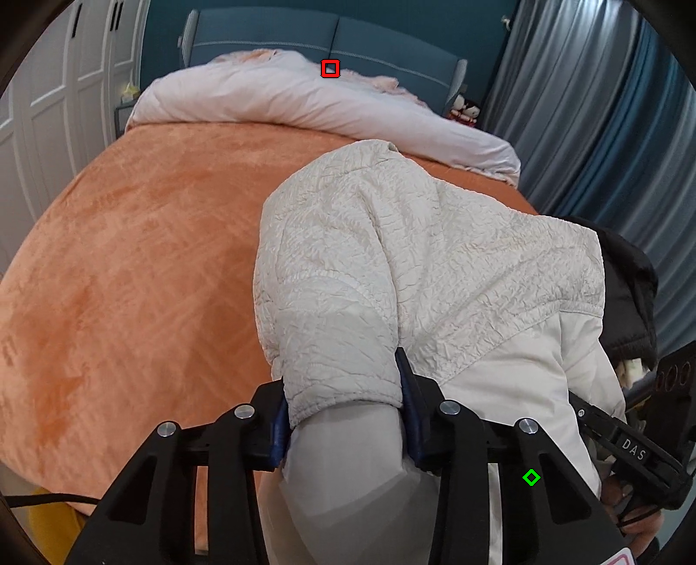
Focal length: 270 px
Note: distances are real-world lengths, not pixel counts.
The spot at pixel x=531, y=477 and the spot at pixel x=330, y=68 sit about 1856 mm from each other.
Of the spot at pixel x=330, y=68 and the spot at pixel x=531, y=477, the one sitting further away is the spot at pixel x=330, y=68.
